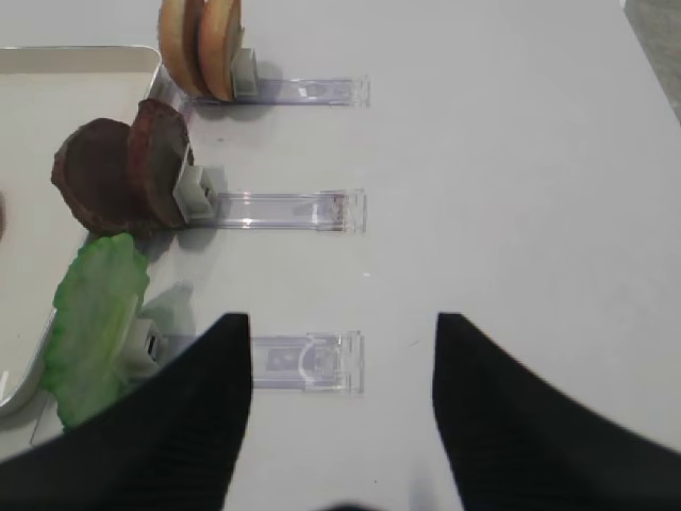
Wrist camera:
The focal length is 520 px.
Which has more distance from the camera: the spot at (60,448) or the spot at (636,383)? the spot at (636,383)
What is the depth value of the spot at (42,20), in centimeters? 52 cm
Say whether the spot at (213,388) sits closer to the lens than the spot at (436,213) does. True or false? true
